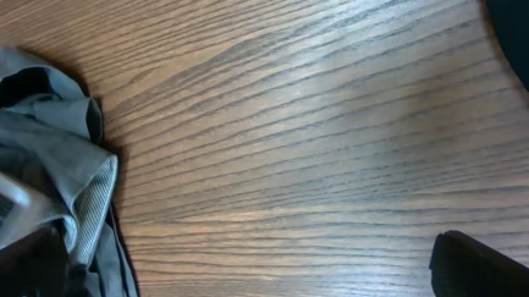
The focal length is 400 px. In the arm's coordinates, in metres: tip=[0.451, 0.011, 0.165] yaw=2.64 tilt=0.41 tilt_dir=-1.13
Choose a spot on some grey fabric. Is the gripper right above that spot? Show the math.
Grey fabric: at (22, 139)
Where the gripper would land: (339, 112)
Gap right in the picture ≈ -0.243 m
Gap up in the picture ≈ -0.034 m
Picture right, in the arm's axes = (cos(yaw), sin(yaw)) = (cos(2.64), sin(2.64)) = (-0.877, 0.481)
Picture up, in the arm's axes = (-sin(yaw), cos(yaw)) = (-0.481, -0.877)
Move = gap right × picture right + gap up × picture up = -0.243 × (-0.877, 0.481) + (-0.034) × (-0.481, -0.877) = (0.229, -0.087) m
Goal = tip + move = (0.451, 0.011) + (0.229, -0.087) = (0.680, -0.076) m
Length of the move = √(0.229² + (-0.087)²) = 0.245 m
Lined up (within 0.02 m)? 0.245 ≥ 0.02, so no
